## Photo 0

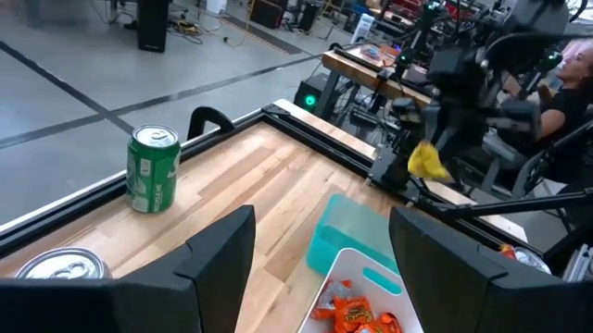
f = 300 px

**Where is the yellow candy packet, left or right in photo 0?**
Right

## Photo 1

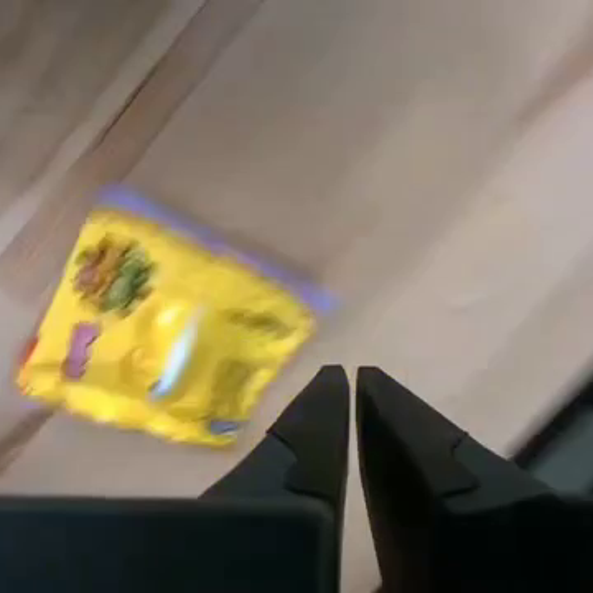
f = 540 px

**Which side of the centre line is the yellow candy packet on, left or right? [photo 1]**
Left

